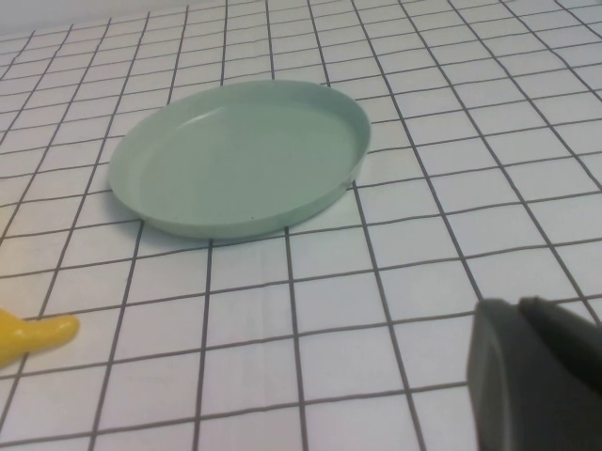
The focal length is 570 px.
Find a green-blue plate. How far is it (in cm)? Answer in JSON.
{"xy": [236, 160], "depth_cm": 43.0}
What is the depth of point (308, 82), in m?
0.469
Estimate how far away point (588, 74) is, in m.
0.467
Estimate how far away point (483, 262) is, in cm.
32.9
